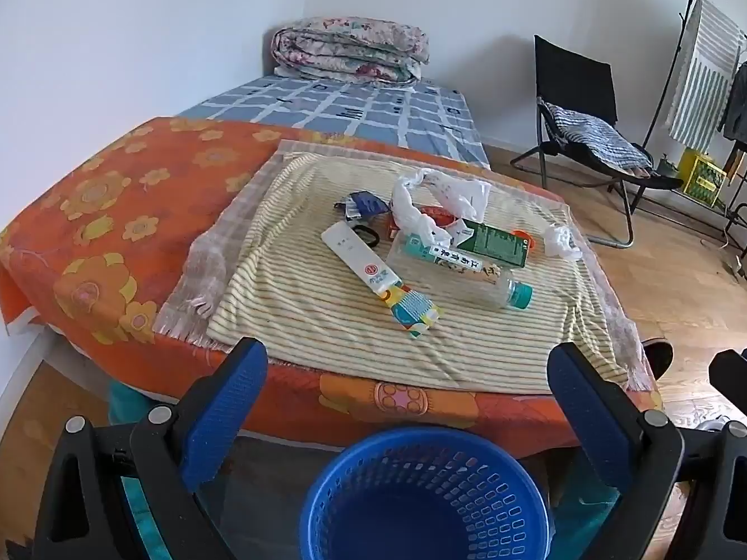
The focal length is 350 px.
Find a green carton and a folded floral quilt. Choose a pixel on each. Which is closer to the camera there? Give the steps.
Green carton: at (496, 243), depth ≈ 43.8 cm
Folded floral quilt: at (353, 49), depth ≈ 138.9 cm
Depths: 43.8 < 138.9
Closer to the camera: green carton
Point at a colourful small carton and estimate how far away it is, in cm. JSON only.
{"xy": [412, 313], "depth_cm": 37.4}
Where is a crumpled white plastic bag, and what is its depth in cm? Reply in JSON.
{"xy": [460, 195], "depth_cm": 50.0}
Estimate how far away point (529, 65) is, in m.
1.745
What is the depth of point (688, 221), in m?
1.903
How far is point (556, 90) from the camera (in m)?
1.535
